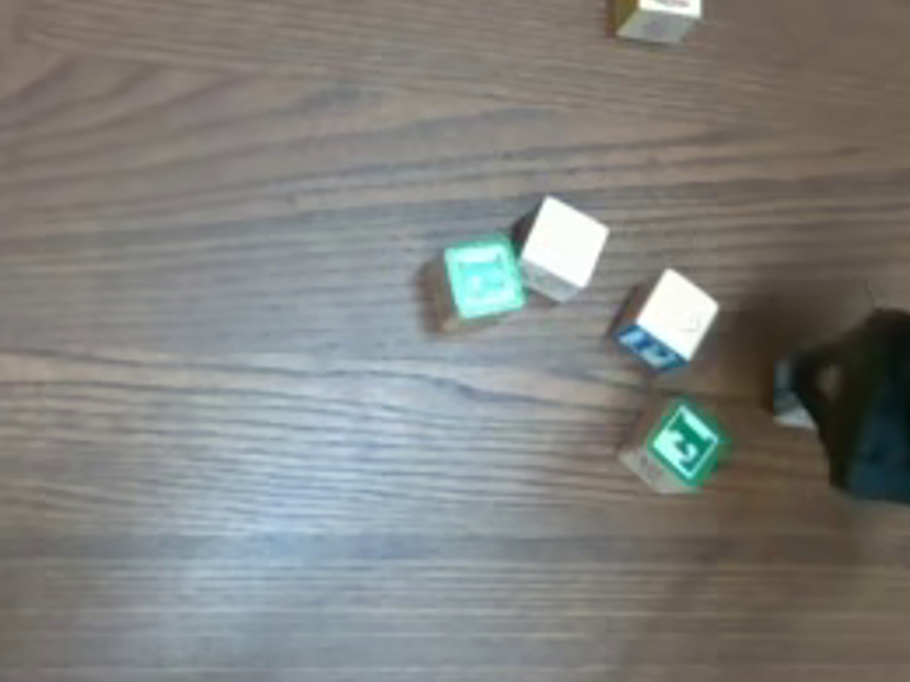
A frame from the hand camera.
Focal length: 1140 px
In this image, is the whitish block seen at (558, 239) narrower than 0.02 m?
no
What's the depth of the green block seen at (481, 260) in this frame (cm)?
approximately 46.3 cm
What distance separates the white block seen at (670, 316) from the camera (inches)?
approximately 19.1 in
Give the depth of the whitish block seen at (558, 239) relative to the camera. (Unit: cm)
approximately 47.4 cm
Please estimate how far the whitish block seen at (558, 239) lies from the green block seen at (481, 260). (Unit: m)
approximately 0.035 m
